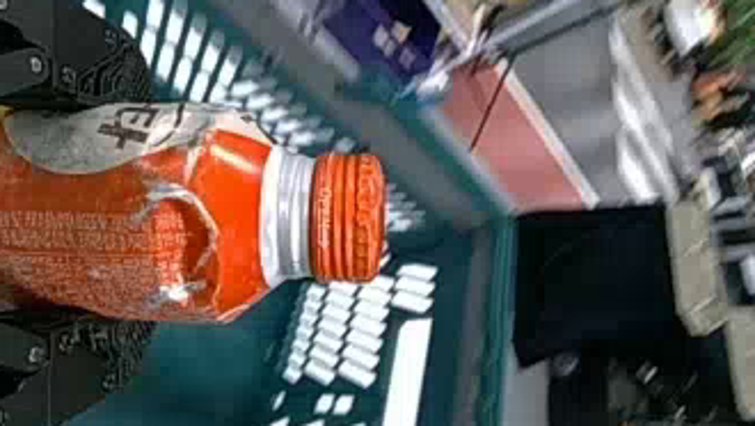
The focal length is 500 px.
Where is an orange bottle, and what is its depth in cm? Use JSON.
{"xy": [129, 211], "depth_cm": 12.7}
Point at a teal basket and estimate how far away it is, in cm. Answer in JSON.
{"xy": [332, 392], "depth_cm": 40.7}
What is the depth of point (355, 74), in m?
0.296
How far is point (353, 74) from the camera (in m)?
0.296
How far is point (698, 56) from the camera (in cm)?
376.9
